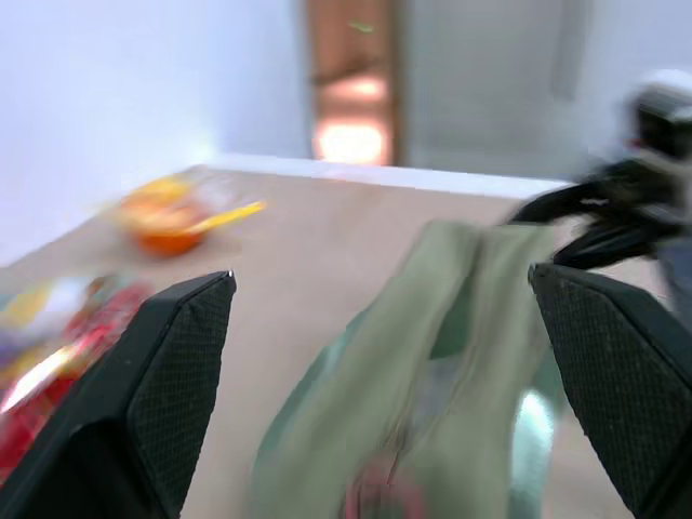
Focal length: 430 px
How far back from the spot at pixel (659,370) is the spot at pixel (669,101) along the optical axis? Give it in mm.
about 181 mm
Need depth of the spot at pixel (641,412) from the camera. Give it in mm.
about 65 mm
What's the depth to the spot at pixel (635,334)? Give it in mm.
about 67 mm
